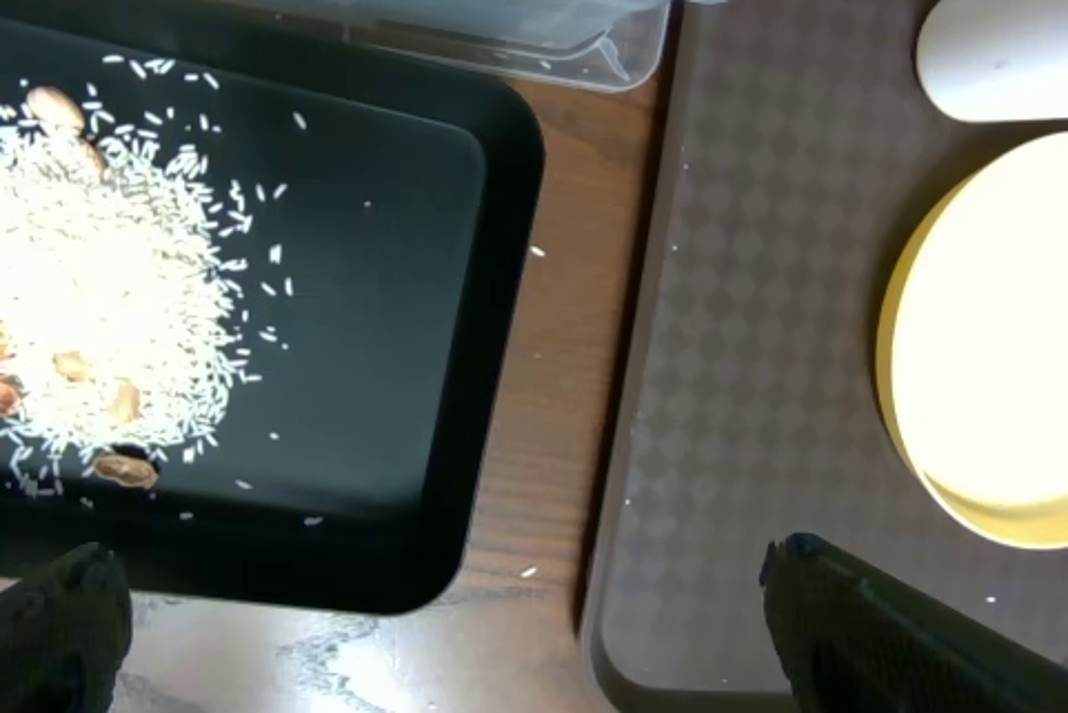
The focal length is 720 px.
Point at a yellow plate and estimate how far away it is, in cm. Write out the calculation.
Pixel: (1009, 352)
Endpoints: (1010, 154), (1010, 543)
Size in the image = 543 − 154 = 389 px
True size ≈ 17.5 cm
Depth = focal length × true size ÷ size in the image = 720 × 17.5 ÷ 389 = 32.4 cm
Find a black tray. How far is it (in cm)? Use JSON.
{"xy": [407, 167], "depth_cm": 27.4}
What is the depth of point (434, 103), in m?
0.266
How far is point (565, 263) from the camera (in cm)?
29.2
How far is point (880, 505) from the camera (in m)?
0.328
